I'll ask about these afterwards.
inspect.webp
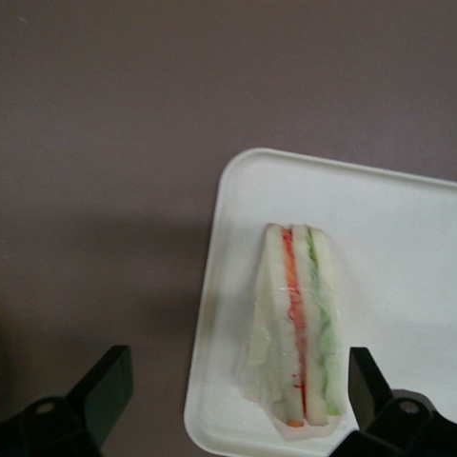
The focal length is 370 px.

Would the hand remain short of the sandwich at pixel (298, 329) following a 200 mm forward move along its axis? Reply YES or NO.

NO

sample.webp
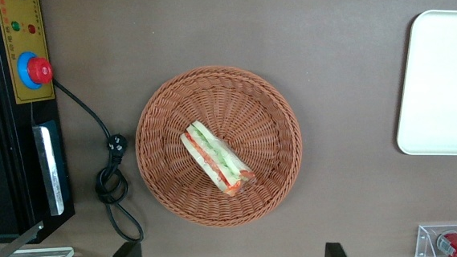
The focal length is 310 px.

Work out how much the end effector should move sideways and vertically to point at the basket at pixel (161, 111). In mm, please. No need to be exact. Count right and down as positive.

(-158, -51)

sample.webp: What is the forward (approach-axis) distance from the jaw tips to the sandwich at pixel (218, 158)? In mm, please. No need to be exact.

347

